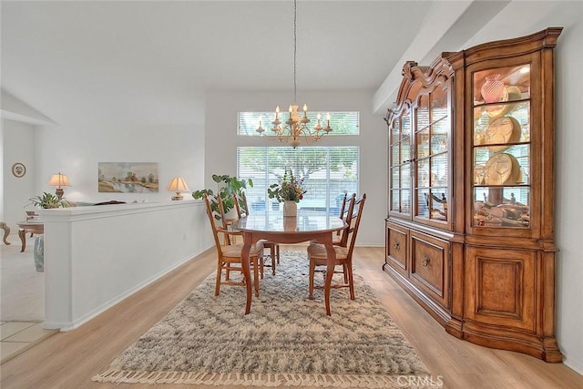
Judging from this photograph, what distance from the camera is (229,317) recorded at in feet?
7.80

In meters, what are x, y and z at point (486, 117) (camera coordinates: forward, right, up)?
(2.12, 1.48, 0.59)

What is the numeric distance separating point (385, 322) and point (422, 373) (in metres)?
0.63

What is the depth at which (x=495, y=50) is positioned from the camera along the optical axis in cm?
199

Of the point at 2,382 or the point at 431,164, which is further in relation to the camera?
the point at 431,164

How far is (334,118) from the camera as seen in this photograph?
5504mm

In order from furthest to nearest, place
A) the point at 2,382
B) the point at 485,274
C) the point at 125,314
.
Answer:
the point at 125,314, the point at 485,274, the point at 2,382

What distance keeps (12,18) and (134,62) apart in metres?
1.53

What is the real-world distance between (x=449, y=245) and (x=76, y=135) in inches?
342

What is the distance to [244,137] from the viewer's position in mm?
5504

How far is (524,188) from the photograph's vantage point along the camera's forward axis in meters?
1.96

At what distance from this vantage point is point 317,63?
14.6 ft

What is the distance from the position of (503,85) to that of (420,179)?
3.61 ft

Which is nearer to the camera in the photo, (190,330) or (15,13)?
(190,330)

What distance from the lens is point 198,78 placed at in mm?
5031

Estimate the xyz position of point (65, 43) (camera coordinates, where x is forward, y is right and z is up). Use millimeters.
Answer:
(4348, -3528, 2357)

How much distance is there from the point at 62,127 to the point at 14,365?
7.52 meters

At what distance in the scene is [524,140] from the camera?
1.96 m

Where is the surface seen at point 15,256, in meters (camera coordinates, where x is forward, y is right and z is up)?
(4.59, -4.53, -1.02)

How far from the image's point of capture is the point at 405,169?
333 centimetres

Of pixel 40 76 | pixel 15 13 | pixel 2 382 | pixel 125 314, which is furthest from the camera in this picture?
pixel 40 76

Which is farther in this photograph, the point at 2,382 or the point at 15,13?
the point at 15,13

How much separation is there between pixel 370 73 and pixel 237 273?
3870 millimetres
